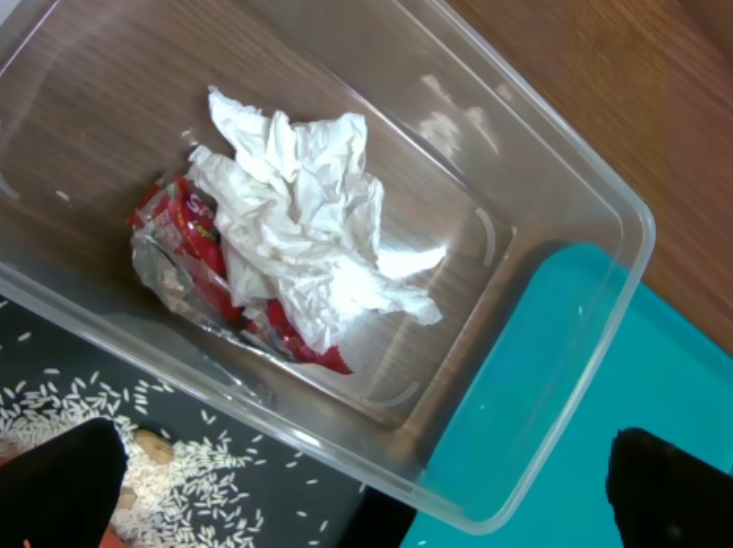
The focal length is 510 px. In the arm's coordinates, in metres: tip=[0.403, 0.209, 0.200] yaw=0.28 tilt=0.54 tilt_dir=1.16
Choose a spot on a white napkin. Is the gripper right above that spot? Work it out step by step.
White napkin: pixel (297, 194)
Spot straight below the gripper: (237, 317)
Offset right in the picture ~ 0.031 m
Offset up in the picture ~ 0.063 m
Picture right, in the arm's axes = (cos(yaw), sin(yaw)) = (cos(0.28), sin(0.28)) = (0.961, 0.276)
Picture up, in the arm's axes = (-sin(yaw), cos(yaw)) = (-0.276, 0.961)
Move = offset right * picture right + offset up * picture up = 0.031 * (0.961, 0.276) + 0.063 * (-0.276, 0.961) = (0.012, 0.069) m
New position = tip + move = (0.403, 0.209) + (0.012, 0.069) = (0.415, 0.278) m
Length of the move = sqrt(0.012**2 + 0.069**2) = 0.070 m
Lined up (within 0.02 m)? 0.070 >= 0.02, so no
